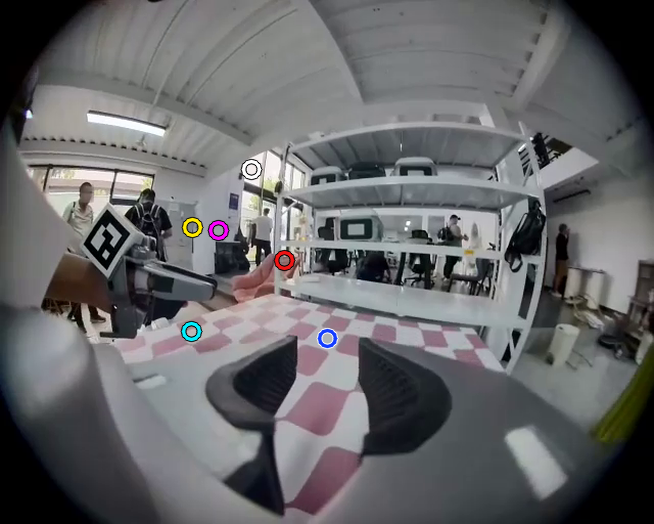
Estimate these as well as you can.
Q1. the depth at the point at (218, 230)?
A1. ~12 ft

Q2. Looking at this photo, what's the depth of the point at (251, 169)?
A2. ~14 ft

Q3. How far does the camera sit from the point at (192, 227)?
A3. ~9 ft

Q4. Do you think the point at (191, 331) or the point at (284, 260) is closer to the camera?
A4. The point at (191, 331)

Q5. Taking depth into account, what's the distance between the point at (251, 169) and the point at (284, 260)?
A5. ~14 ft

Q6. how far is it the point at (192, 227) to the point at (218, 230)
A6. ~3 ft

